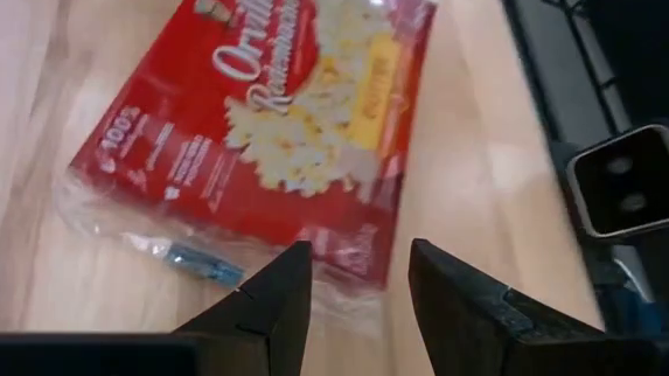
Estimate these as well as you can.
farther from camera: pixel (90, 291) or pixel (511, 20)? Pixel (511, 20), by depth.
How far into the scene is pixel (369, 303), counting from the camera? Somewhere near 5.2 in.
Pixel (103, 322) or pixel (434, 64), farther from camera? pixel (434, 64)
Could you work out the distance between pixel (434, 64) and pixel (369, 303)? That's roughly 5.2 in.
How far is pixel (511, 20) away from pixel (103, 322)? The distance is about 10.8 in.
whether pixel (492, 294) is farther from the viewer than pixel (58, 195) no
